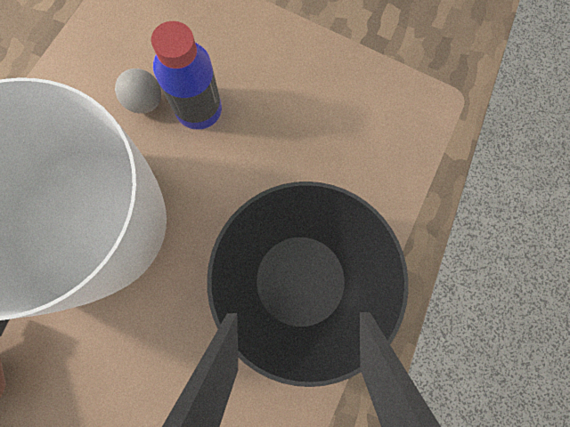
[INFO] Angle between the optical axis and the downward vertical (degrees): 12
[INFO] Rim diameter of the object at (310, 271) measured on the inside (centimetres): 14.0
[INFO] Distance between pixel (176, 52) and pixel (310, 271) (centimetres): 20.6
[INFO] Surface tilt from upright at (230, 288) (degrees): 29
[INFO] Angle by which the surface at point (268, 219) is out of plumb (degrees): 31
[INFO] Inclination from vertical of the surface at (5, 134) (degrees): 5
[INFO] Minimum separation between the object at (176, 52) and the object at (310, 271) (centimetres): 9.9
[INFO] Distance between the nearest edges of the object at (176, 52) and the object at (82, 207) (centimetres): 4.8
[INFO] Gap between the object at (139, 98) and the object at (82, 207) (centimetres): 3.7
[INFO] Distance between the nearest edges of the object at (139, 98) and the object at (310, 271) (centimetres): 14.0
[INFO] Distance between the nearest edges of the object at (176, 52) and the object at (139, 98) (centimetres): 0.9
